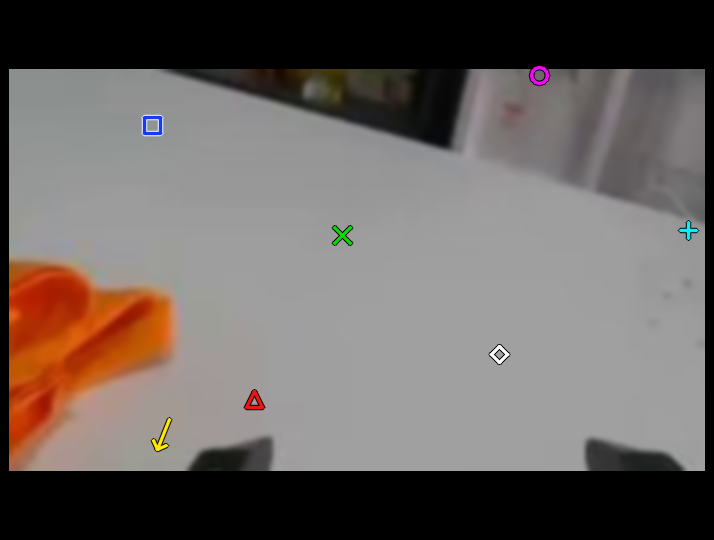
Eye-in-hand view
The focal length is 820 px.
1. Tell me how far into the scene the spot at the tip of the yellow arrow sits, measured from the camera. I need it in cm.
34.3
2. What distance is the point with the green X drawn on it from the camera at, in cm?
53.3
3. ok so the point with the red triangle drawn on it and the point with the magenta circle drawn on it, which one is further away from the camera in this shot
point with the magenta circle drawn on it
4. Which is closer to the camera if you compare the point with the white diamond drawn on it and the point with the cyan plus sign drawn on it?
point with the white diamond drawn on it
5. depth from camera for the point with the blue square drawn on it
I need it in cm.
63.5
